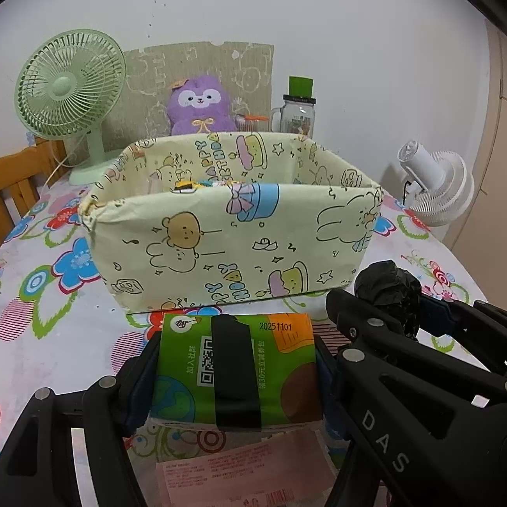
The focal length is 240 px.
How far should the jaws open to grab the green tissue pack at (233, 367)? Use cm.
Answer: 1.7
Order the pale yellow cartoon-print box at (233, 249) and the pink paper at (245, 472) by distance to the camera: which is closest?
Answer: pink paper
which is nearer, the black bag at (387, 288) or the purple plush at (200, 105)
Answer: black bag
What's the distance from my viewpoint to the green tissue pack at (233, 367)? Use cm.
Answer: 9.4
